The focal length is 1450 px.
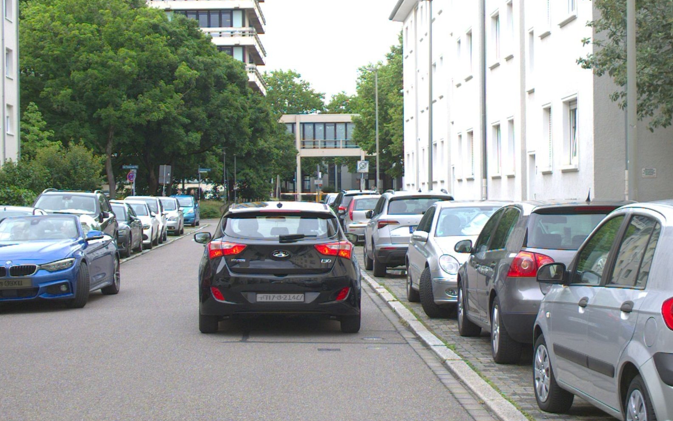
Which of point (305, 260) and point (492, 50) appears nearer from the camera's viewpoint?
point (305, 260)

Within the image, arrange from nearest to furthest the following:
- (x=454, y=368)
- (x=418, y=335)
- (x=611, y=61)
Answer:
(x=454, y=368) < (x=418, y=335) < (x=611, y=61)

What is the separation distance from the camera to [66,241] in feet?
68.2

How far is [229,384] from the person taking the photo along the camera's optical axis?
11738mm

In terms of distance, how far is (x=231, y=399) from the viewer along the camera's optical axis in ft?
35.5

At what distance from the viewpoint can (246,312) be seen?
15.1 meters

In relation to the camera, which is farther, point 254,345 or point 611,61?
point 611,61

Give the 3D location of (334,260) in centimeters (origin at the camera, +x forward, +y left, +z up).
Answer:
(1514, 2, -52)

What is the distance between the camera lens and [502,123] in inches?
1650

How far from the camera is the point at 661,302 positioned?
7.51 meters

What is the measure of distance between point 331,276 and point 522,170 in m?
24.4

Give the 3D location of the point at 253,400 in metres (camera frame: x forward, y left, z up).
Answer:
(10.93, 0.62, -1.42)

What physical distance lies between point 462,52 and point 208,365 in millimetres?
39583

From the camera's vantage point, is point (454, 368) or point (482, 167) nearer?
point (454, 368)

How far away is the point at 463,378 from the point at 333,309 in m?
3.01

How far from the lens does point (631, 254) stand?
27.9ft

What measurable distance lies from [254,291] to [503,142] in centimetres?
2752

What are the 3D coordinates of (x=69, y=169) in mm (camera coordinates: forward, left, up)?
(70977, 13035, 1969)

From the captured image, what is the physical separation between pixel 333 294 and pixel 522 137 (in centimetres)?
2449

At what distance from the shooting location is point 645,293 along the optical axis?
8.43 metres

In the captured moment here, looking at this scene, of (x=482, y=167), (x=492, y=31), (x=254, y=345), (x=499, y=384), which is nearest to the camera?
(x=499, y=384)

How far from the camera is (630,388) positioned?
7860 mm

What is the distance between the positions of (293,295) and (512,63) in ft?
85.7
